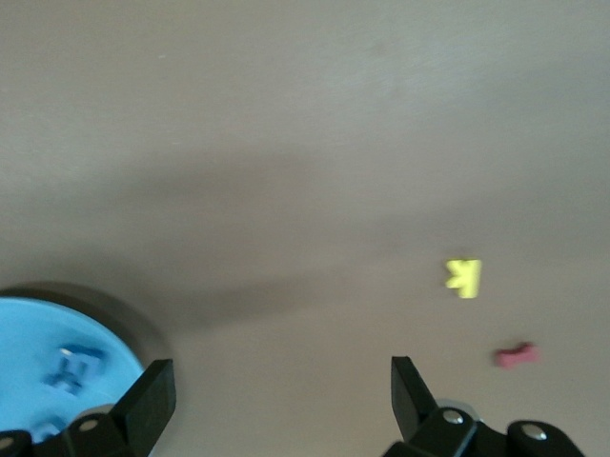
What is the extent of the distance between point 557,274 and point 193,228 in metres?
0.300

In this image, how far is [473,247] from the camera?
296 millimetres

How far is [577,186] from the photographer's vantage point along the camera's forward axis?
0.288 m

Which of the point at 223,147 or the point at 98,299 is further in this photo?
the point at 98,299

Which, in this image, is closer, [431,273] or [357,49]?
[357,49]

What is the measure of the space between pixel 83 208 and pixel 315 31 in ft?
0.681

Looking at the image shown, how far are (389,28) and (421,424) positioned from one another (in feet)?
0.798

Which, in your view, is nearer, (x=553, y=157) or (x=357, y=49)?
(x=357, y=49)

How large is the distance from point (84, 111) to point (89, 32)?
0.051m

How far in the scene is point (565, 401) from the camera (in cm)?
34.5

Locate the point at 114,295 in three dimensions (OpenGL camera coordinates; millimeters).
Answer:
(-151, -51, -287)

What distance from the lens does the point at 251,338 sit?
30.5 cm

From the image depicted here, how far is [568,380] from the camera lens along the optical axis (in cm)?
33.9

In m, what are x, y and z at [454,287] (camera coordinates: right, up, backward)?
(0.119, -0.046, -0.298)

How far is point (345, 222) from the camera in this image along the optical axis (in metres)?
0.284

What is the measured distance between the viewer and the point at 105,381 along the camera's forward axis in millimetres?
299

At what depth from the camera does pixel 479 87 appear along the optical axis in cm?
26.4
